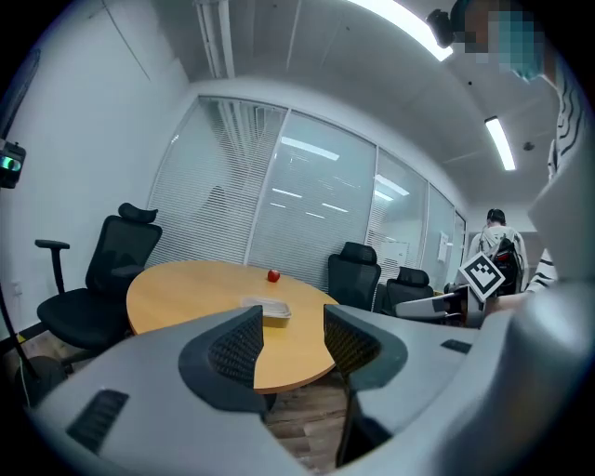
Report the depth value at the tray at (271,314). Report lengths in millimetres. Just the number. 427
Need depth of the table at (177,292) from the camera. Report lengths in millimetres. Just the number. 433
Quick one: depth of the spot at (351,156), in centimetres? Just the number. 144.9
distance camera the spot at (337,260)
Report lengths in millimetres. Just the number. 1328
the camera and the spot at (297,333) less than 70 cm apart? Yes
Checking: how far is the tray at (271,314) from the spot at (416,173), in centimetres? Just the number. 267.0
